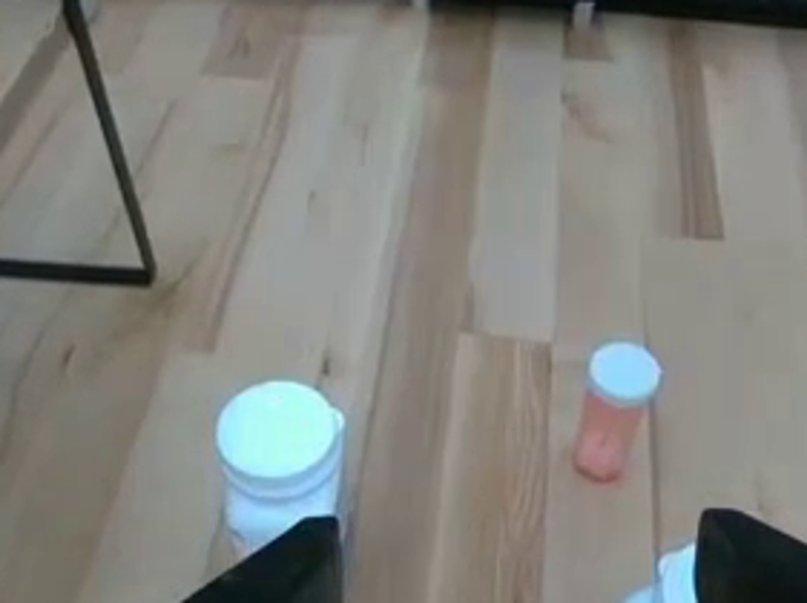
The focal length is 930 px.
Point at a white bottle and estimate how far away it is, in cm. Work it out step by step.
Location: (282, 452)
Opposite edges: (223, 471), (343, 458)
Span in the image = √((343 − 223)² + (471 − 458)²) = 121 px
Actual span ≈ 3.8 cm
Distance from the camera = focal length × actual span / span in the image = 930 × 3.8 / 121 = 29.2 cm
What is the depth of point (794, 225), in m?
0.494
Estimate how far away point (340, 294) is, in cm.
45.3
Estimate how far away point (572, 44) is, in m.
0.595
